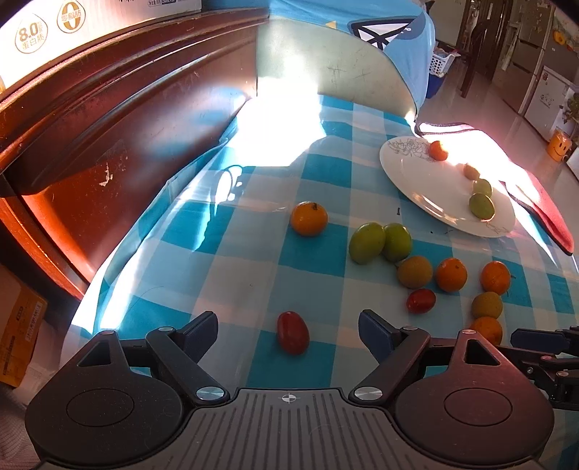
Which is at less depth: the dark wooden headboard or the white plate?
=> the dark wooden headboard
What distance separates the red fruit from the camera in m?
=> 0.172 metres
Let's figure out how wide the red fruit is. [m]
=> 0.022 metres
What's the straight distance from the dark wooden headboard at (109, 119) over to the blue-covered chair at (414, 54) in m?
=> 0.456 metres
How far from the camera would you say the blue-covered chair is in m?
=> 0.333 metres
